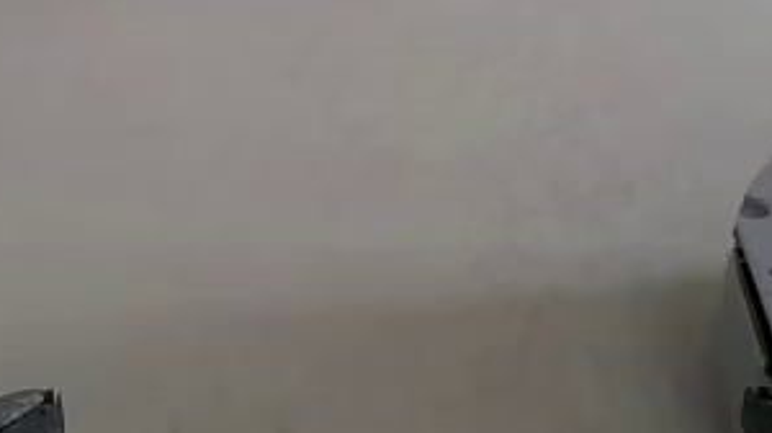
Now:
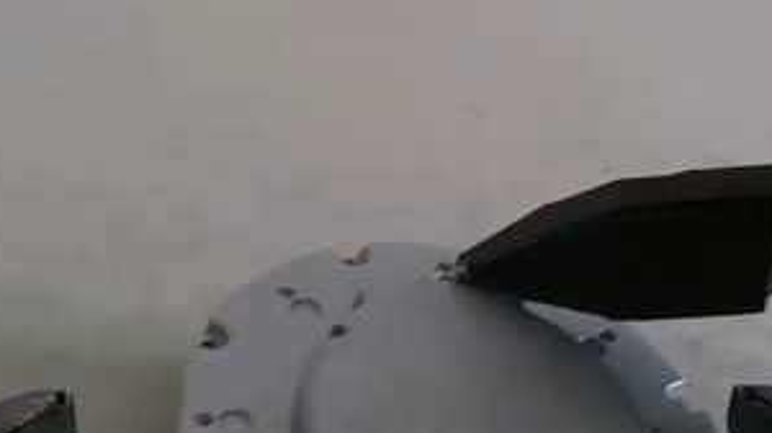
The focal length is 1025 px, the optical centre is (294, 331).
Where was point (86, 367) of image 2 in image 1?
[574, 296]
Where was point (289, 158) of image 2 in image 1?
[684, 91]
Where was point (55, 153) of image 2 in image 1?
[470, 130]
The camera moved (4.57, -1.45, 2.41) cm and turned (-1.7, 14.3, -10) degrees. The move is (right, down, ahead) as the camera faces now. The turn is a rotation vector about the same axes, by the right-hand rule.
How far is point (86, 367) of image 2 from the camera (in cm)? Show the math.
In image 1: (574, 296)
Lens distortion: small
Without the rotation = (574, 296) rotated by (1.7, -14.3, 10) degrees = (317, 293)
Shift in x = 317 − 86 = 231 px
Pixels from centre = 317 − 294 = 23 px
Depth = (focal length × move right − pixels from centre × move ahead) ÷ shift = (1025 × 4.57 − 23 × 2.41) ÷ 231 = (4684.25 − 55.43) ÷ 231 = 4628.82 ÷ 231 = 20.0 cm
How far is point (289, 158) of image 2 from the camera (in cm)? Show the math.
In image 1: (684, 91)
Lens distortion: small
Without the rotation = (684, 91) rotated by (1.7, -14.3, 10) degrees = (449, 121)
Shift in x = 449 − 289 = 160 px
Pixels from centre = 449 − 294 = 155 px
Depth = (focal length × move right − pixels from centre × move ahead) ÷ shift = (1025 × 4.57 − 155 × 2.41) ÷ 160 = (4684.25 − 373.55) ÷ 160 = 4310.7 ÷ 160 = 26.9 cm
